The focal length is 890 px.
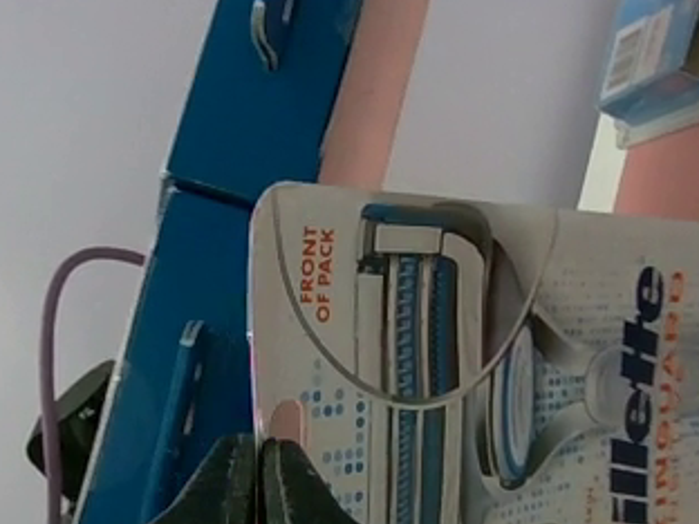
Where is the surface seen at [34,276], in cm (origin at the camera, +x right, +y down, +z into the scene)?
(-30.3, 1.4, 82.6)

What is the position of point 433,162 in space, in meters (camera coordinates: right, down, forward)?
(0.084, -0.100, 0.927)

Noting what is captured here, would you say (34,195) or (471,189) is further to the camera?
(471,189)

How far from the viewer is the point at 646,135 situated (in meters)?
0.416

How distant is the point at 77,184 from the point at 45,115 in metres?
0.072

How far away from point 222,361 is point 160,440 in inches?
0.90

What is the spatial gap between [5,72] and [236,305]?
2.369 ft

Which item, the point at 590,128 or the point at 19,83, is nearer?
the point at 19,83

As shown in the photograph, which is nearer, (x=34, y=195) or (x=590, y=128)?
(x=34, y=195)

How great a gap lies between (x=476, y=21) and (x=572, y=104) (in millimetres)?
135

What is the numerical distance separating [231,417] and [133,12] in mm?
741

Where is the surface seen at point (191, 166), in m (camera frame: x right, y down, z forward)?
(-0.036, -0.021, 0.199)

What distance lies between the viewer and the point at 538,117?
3.145 ft

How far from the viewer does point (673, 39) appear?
37.3 centimetres

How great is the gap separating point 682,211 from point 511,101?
599 millimetres

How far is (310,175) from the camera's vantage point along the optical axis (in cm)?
20.5

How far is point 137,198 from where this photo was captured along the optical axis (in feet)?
2.800

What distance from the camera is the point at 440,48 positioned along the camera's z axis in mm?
934

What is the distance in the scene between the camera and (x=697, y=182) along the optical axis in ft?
1.205

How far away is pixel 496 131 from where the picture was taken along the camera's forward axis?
94.6cm

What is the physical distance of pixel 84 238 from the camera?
0.839 metres
